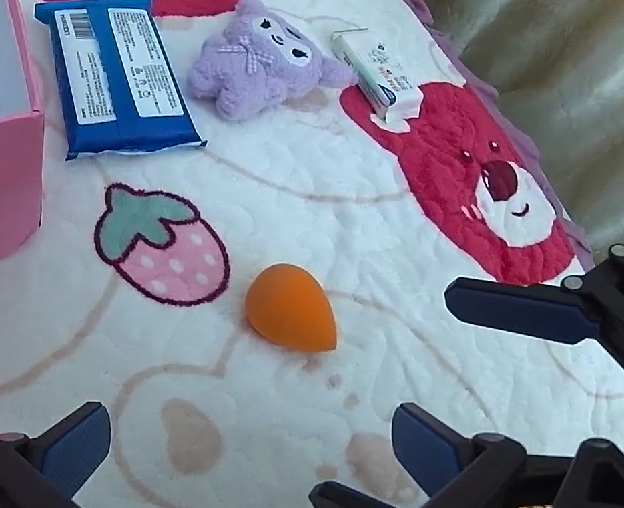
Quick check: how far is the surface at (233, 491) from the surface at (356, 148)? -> 241 mm.
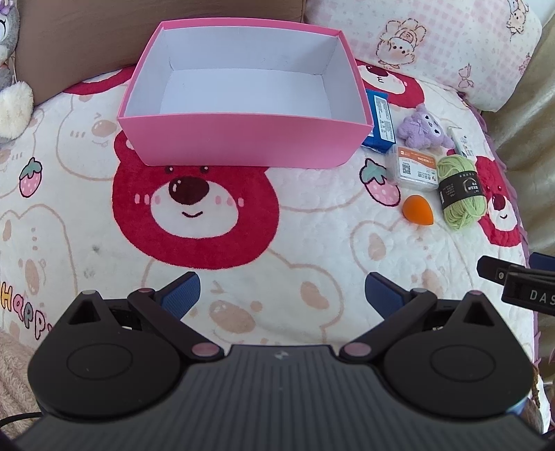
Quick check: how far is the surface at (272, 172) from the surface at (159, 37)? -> 270 mm.
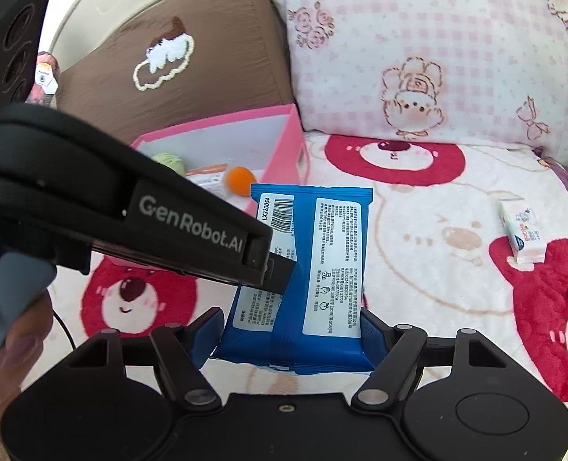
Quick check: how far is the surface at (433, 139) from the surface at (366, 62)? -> 159 mm.
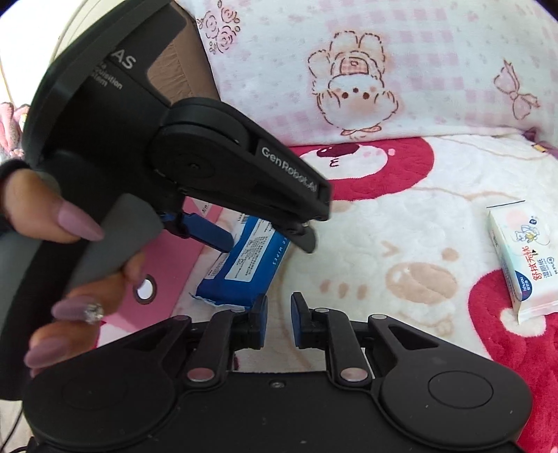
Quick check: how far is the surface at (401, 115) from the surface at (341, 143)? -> 85 mm.
